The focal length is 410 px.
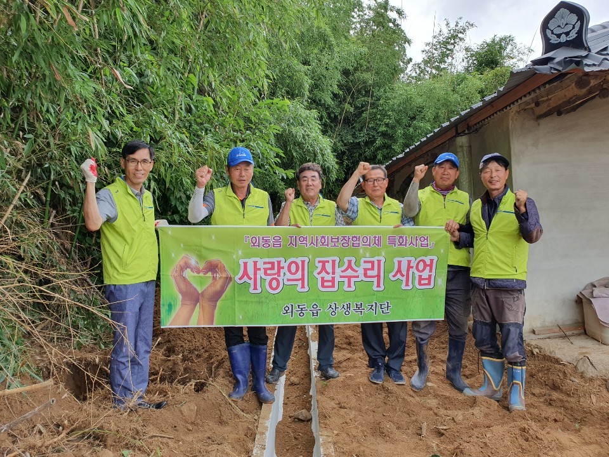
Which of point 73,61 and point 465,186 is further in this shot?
point 465,186

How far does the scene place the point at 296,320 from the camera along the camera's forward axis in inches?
144

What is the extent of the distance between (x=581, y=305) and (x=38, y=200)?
6.05 m

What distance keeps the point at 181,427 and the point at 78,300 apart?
1.58 meters

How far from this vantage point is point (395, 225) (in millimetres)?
3709

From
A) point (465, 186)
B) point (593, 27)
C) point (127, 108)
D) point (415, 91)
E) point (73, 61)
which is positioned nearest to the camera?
point (73, 61)

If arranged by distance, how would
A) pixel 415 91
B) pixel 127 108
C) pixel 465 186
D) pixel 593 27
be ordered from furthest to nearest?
1. pixel 415 91
2. pixel 465 186
3. pixel 593 27
4. pixel 127 108

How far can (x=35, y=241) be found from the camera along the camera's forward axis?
3.21 m

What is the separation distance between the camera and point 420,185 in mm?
9039

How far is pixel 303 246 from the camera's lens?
3623 mm

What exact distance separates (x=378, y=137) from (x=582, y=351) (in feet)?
34.7

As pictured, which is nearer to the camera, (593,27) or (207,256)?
(207,256)

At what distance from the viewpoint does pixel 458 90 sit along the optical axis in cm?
1570

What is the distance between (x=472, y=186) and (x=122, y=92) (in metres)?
4.92

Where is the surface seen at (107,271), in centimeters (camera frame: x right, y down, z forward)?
(-154, 33, 321)

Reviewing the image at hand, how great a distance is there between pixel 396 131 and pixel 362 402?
11.4 meters

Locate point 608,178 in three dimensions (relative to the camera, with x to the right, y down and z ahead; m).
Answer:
(3.72, -0.62, 5.02)

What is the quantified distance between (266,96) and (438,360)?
6405 mm

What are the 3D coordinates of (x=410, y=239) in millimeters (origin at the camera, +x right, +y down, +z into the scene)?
(965, 101, 3725)

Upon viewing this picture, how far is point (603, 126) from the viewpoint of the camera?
497cm

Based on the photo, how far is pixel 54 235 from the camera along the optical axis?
11.6 feet

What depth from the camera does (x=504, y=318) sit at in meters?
3.44

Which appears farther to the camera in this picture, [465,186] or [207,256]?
[465,186]
